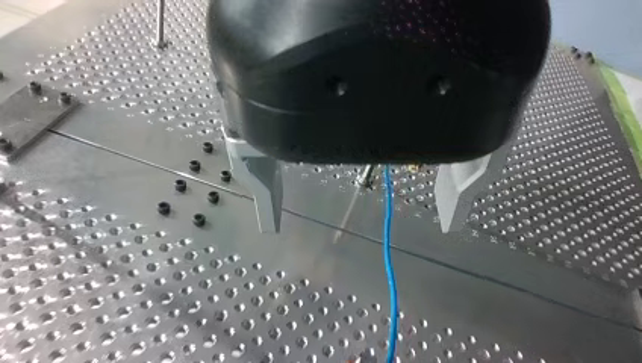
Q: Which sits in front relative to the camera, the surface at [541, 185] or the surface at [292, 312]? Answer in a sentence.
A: The surface at [292, 312] is the nearer one.
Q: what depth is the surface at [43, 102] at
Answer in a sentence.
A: The depth is 43.1 cm.
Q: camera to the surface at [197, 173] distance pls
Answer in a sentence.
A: It's about 42.1 cm away.
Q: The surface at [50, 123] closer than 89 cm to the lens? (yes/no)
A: Yes.
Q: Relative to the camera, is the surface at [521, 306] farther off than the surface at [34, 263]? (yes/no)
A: Yes.
